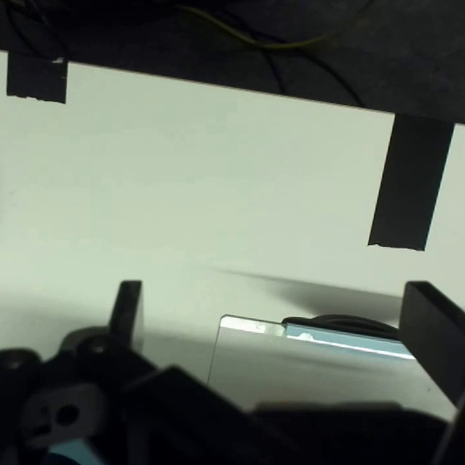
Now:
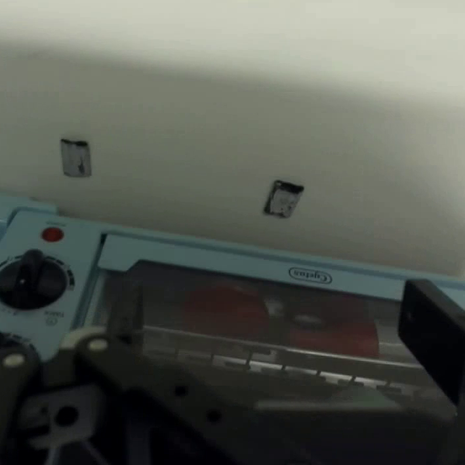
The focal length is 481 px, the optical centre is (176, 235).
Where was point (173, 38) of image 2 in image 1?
[245, 334]
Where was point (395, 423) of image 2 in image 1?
on the gripper
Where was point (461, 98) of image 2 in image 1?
[407, 369]
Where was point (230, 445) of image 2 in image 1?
on the gripper
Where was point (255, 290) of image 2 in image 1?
out of view
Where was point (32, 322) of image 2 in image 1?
out of view
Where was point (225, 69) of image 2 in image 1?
[274, 351]
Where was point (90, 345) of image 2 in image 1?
on the gripper
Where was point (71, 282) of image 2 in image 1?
out of view
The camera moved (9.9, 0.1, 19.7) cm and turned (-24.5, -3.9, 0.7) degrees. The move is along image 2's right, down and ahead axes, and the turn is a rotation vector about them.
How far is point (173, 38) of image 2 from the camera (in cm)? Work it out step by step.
Same point in image 1: (245, 334)
Lens distortion: small
With the camera's turn undone = (245, 334) rotated by (24.5, 3.9, -0.7) degrees = (280, 124)
Parallax in x = 280 - 173 = 107 px
Pixels from centre = 280 - 176 = 104 px
Depth = (focal length · move right - pixels from centre · move ahead) / parallax = (481 · 9.9 - 104 · 19.7) / 107 = (4761.9 - 2048.8) / 107 = 2713.1 / 107 = 25.4 cm
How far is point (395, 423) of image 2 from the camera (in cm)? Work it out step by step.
Same point in image 1: it moves with the camera, so can't triangulate
Depth by eye ≈ 9.2 cm
